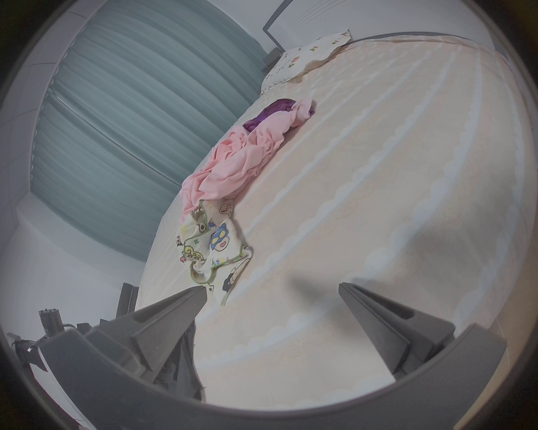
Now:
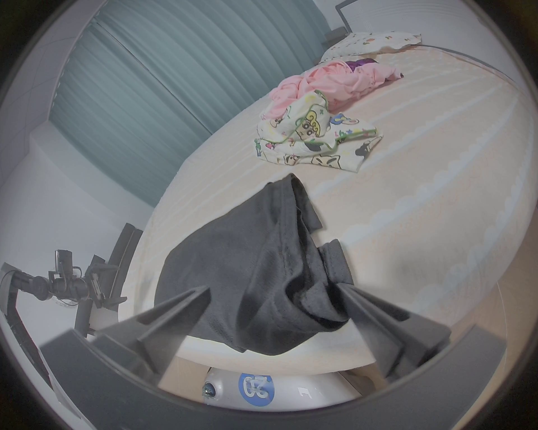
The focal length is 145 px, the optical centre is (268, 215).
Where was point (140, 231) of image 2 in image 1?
[137, 288]
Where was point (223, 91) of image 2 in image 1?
[181, 145]
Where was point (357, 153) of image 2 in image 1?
[224, 285]
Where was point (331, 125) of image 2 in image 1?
[210, 249]
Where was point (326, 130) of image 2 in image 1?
[207, 254]
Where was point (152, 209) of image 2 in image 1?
[146, 265]
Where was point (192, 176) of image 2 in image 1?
[162, 250]
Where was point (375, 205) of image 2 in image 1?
[226, 343]
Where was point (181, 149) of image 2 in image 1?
[158, 206]
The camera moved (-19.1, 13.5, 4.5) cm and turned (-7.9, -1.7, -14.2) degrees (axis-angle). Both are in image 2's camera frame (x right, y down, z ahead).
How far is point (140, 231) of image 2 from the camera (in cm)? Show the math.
Match in image 1: (137, 288)
Lens distortion: too large to triangulate
Depth ~ 172.9 cm
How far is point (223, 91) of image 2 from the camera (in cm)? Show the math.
Match in image 1: (181, 145)
Lens distortion: too large to triangulate
Depth ~ 112.5 cm
